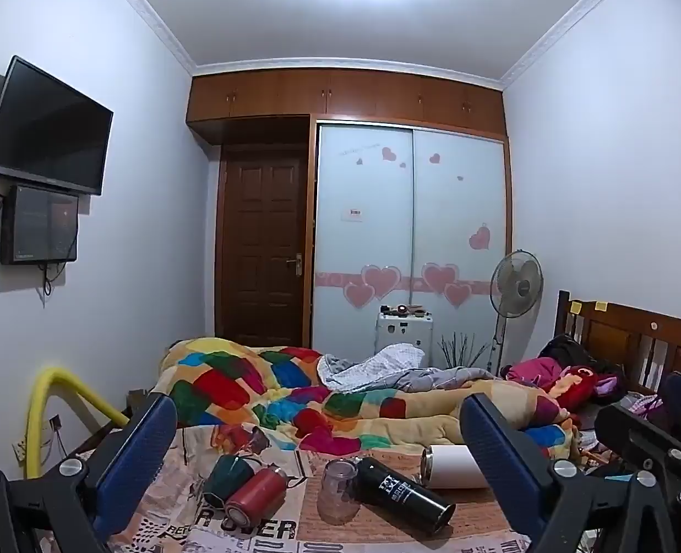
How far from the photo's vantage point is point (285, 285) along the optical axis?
3028 millimetres

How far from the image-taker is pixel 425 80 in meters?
2.327

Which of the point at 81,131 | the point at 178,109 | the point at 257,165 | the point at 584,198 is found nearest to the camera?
the point at 81,131

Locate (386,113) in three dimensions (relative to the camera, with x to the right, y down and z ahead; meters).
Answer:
(0.361, -1.231, 2.337)

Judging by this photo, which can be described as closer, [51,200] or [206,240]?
[51,200]

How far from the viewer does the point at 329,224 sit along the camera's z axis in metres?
2.421

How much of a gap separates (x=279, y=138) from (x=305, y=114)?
562 mm

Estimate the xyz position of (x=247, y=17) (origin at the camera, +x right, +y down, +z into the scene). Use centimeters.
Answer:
(-55.8, -169.9, 165.8)

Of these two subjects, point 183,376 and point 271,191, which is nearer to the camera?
point 183,376

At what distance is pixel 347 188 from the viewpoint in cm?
240.7

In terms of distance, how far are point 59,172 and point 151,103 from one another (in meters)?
1.062

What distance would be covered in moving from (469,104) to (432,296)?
1580 millimetres

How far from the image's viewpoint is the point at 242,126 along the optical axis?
8.286 feet

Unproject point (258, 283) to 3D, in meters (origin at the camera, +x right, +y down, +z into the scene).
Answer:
(-0.745, 0.061, 3.029)

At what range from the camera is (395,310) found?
88.30 inches

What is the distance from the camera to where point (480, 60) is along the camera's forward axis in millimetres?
2039

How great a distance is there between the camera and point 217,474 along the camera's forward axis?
465 millimetres

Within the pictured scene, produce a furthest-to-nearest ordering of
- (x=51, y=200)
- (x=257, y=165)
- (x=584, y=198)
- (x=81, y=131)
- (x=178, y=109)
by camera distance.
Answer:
(x=257, y=165) > (x=178, y=109) > (x=584, y=198) > (x=81, y=131) > (x=51, y=200)

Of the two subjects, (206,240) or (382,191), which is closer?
(382,191)

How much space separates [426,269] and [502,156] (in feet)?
3.734

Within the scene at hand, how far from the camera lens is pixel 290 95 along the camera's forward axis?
2.317 m

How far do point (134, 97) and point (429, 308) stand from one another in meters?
2.439

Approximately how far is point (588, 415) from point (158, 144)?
2761mm
